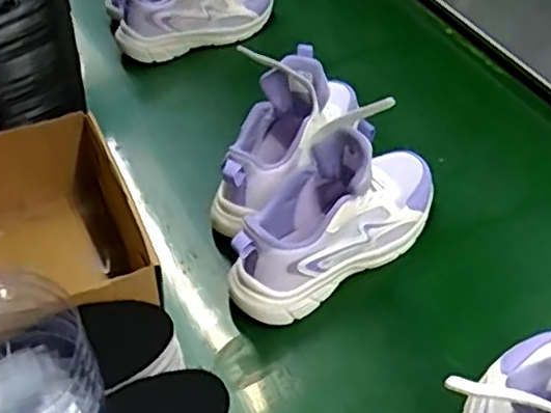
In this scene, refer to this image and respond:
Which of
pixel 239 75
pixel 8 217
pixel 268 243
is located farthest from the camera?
pixel 239 75

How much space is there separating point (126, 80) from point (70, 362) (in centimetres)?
51.2

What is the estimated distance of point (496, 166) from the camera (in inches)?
30.17

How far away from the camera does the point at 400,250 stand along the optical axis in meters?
0.685

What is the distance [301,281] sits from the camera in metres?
0.607

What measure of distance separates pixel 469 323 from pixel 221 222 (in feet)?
0.848

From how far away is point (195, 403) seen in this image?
0.457 m

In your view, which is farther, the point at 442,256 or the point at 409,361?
the point at 442,256

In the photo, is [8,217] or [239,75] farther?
[239,75]

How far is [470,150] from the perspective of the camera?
787mm

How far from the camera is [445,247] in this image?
0.690 metres

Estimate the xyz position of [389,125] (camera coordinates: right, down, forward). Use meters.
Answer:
(0.138, -0.098, 0.817)

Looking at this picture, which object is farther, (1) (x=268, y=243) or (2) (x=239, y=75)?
(2) (x=239, y=75)

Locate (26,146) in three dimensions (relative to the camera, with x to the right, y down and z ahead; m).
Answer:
(-0.230, -0.055, 0.636)

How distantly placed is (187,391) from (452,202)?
0.395m

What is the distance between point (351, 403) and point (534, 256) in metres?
0.245

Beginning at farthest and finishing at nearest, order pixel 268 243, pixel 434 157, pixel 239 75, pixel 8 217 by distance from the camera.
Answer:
pixel 239 75 > pixel 434 157 > pixel 8 217 > pixel 268 243

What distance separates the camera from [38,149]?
25.25 inches

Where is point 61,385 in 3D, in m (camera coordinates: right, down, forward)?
(-0.143, 0.119, 0.458)

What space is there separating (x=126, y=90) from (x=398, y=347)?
0.499 metres

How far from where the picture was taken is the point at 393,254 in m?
0.679

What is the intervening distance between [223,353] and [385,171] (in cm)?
23.6

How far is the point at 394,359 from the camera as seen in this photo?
0.596 meters
